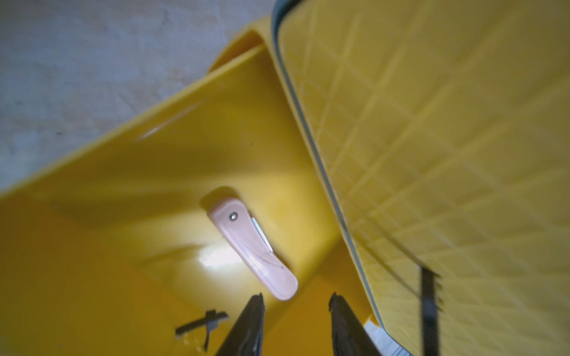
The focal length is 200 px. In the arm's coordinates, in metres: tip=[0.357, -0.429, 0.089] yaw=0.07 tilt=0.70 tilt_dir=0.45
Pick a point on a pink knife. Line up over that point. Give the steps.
Pink knife: at (252, 249)
Spot straight below the gripper: (244, 252)
Error right in the picture ~ 0.007 m
Error up in the picture ~ 0.001 m
Picture right, in the arm's axes = (cos(yaw), sin(yaw)) = (cos(0.07), sin(0.07)) = (0.998, 0.070)
Picture up, in the arm's axes = (-sin(yaw), cos(yaw)) = (-0.070, 0.998)
Move = error right * picture right + error up * picture up = 0.007 * (0.998, 0.070) + 0.001 * (-0.070, 0.998) = (0.007, 0.001) m
Target = tip + move = (0.357, -0.429) + (0.007, 0.001) = (0.364, -0.428) m
Length of the move = sqrt(0.007**2 + 0.001**2) = 0.007 m
Lined up before the move (within 0.02 m)? 0.007 < 0.02, so yes
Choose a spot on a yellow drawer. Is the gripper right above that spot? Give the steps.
Yellow drawer: at (123, 172)
Spot straight below the gripper: (244, 252)
Error right in the picture ~ -0.055 m
Error up in the picture ~ 0.055 m
Picture right, in the arm's axes = (cos(yaw), sin(yaw)) = (cos(0.07), sin(0.07)) = (0.998, 0.070)
Picture up, in the arm's axes = (-sin(yaw), cos(yaw)) = (-0.070, 0.998)
Move = error right * picture right + error up * picture up = -0.055 * (0.998, 0.070) + 0.055 * (-0.070, 0.998) = (-0.059, 0.051) m
Target = tip + move = (0.357, -0.429) + (-0.059, 0.051) = (0.298, -0.378) m
Length of the move = sqrt((-0.059)**2 + 0.051**2) = 0.078 m
Lined up (within 0.02 m)? 0.078 >= 0.02, so no
